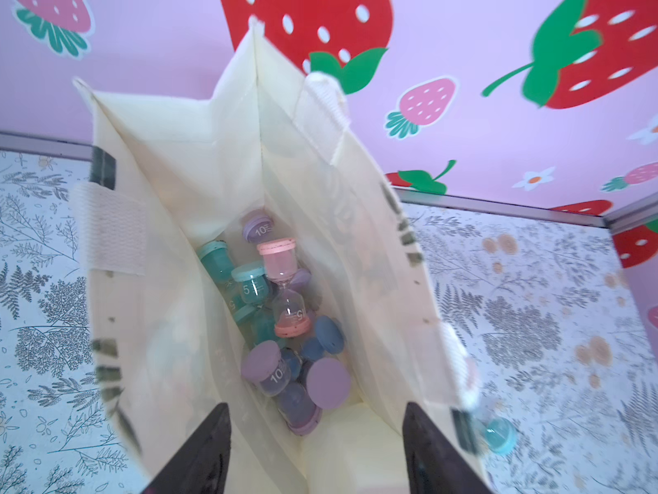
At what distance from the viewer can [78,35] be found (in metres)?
0.282

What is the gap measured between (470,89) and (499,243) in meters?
0.263

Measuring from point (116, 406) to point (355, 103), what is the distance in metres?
0.353

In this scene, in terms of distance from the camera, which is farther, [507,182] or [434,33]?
[507,182]

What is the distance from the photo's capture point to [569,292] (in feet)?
1.611

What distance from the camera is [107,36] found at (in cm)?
28.4

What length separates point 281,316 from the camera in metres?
0.292

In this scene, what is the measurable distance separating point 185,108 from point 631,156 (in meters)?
0.616

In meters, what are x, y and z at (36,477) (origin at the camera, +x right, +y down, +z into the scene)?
(-0.295, 0.217, 0.260)

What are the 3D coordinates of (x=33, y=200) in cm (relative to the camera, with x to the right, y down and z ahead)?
(-38.2, -5.6, 34.6)

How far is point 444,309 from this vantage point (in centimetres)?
42.4

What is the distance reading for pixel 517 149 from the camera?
0.423 m

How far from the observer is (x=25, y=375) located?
0.285 meters

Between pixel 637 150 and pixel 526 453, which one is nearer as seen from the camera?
pixel 526 453

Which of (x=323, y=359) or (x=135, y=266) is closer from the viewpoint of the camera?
(x=135, y=266)

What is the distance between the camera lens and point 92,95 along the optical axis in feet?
0.432

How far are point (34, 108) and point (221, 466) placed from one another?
0.495 m

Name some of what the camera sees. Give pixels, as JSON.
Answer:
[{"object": "tilted canvas bag", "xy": [191, 213]}]
